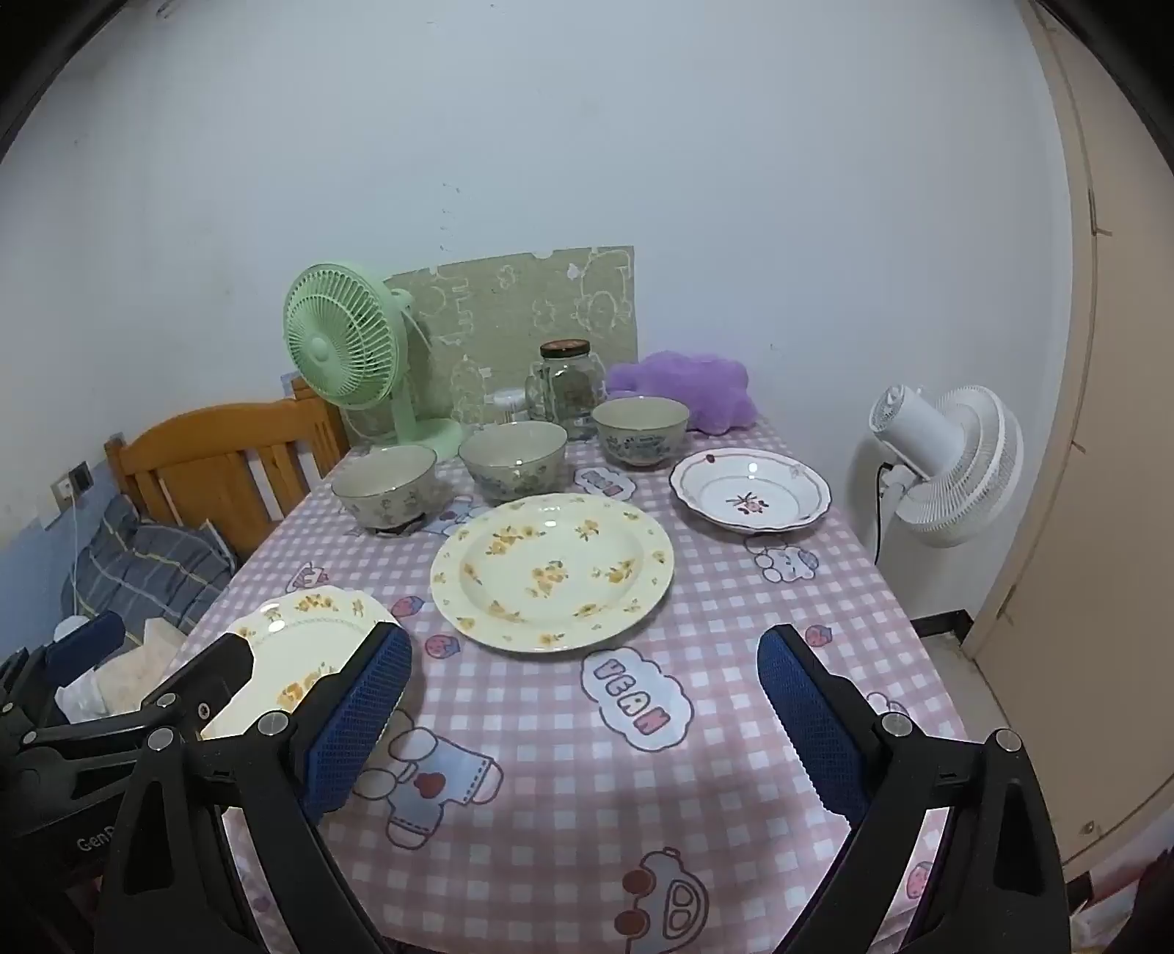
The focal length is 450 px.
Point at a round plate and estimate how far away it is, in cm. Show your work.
Location: (556, 571)
Opposite edges: (432, 588), (672, 557)
Apparent size = √((672 - 432)² + (588 - 557)²) = 242 px
Real size ≈ 20.0 cm
Depth = focal length · real size / apparent size = 450 · 20.0 / 242 = 37.2 cm
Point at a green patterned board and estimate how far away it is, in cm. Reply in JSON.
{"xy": [486, 312], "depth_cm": 67.5}
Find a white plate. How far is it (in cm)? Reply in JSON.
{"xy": [743, 488], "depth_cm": 50.3}
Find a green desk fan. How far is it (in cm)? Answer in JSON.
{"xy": [344, 323], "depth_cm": 46.6}
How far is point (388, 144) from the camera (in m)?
0.514
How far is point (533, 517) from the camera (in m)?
0.450
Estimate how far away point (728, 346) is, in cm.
68.7
